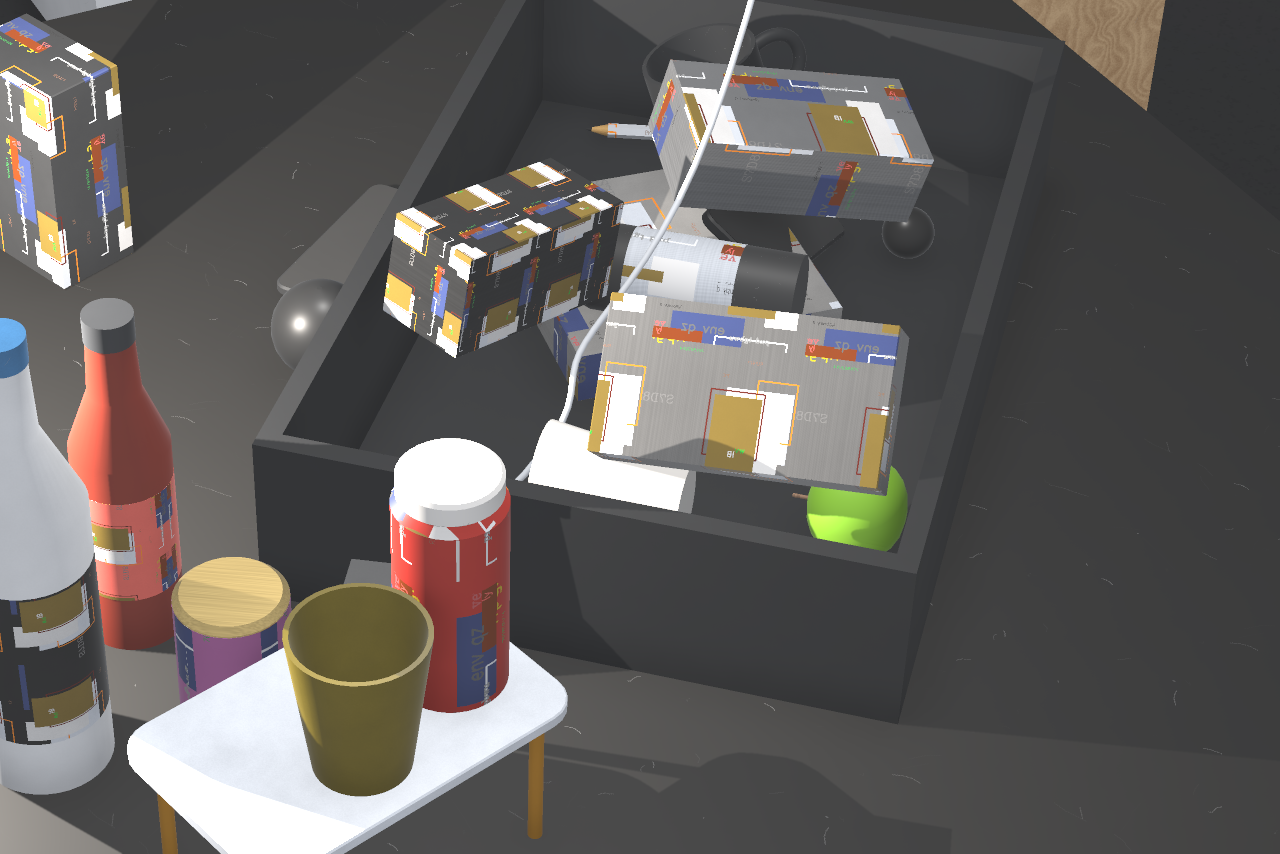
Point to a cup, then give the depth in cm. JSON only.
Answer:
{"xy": [359, 716], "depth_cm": 152.7}

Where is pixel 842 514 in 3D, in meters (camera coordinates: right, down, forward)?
(0.125, 0.054, 1.843)

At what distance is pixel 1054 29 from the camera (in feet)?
10.391

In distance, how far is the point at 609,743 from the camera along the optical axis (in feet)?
5.765

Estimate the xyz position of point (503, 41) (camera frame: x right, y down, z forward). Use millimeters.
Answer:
(-97, -275, 2132)

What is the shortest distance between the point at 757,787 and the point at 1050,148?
0.719 meters

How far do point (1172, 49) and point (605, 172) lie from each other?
5.075ft

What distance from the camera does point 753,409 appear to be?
1.783 meters

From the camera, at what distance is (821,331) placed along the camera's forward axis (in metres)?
1.781

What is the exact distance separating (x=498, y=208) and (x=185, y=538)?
0.941 ft

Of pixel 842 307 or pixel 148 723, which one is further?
pixel 842 307

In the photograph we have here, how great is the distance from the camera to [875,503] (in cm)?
184.2

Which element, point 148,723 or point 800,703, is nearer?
point 148,723

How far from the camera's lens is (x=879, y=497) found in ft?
6.049

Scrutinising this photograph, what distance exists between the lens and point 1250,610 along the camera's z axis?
186.7 cm

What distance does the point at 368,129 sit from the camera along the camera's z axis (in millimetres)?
2252

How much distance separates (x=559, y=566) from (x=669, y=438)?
103 mm

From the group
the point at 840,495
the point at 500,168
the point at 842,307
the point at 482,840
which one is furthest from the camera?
the point at 500,168
